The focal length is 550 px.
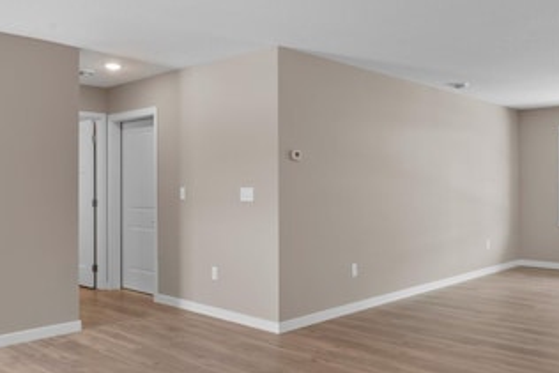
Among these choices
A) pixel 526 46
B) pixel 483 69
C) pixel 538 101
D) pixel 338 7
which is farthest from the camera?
pixel 538 101

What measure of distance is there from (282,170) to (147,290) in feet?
8.49

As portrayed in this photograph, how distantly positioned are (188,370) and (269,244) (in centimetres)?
142

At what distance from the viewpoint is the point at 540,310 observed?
5686mm

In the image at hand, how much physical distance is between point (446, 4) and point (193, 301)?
361cm

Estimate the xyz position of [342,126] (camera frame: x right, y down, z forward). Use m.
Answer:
(0.62, -0.59, 5.47)

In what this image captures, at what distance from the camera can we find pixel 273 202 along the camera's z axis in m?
4.83

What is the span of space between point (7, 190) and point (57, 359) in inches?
55.3

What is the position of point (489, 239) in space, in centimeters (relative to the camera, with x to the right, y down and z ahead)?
(303, 77, 805)

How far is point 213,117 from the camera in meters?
5.39

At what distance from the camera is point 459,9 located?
152 inches

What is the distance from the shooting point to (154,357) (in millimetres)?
4034

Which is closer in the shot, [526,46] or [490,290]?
[526,46]

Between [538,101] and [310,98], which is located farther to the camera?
[538,101]

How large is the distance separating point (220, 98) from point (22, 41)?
1.79m

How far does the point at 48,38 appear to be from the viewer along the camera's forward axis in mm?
4484

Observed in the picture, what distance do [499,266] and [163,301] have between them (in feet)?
16.9

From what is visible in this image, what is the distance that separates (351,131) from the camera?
5.57 m

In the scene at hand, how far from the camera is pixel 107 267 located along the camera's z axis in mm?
6718

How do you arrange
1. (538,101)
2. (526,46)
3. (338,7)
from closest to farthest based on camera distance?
(338,7) < (526,46) < (538,101)

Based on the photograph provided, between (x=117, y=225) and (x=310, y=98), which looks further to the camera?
(x=117, y=225)

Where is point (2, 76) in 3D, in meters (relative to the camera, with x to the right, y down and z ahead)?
(-2.20, -0.87, 4.33)

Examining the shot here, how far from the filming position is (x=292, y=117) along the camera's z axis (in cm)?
493
